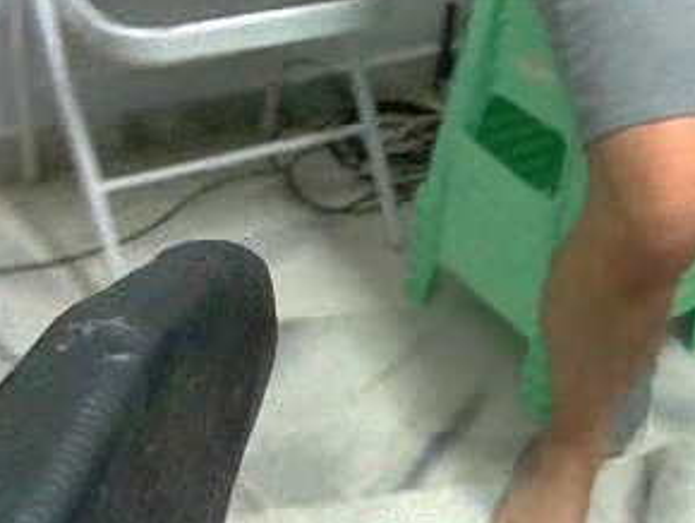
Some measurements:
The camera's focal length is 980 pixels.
Measured in 3D, the distance from the point at (204, 200) to the point at (118, 493) is 141 centimeters.
Looking at the point at (677, 80) and the point at (17, 123), the camera sits closer to the point at (677, 80).
The camera is separated from the point at (255, 226) by 142 centimeters.
The camera is separated from the point at (118, 493) by 7 centimeters.
